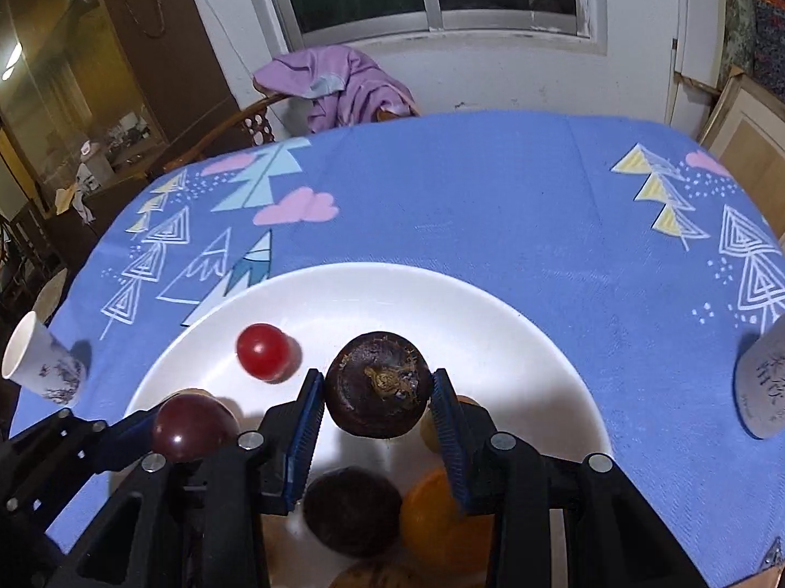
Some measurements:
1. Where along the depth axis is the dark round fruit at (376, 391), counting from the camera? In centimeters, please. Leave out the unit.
11.0
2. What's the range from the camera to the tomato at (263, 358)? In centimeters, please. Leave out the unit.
16.8
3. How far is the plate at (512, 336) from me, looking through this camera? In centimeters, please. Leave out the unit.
14.8
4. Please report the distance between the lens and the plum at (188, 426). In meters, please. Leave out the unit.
0.101
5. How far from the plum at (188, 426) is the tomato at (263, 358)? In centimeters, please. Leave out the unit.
6.9
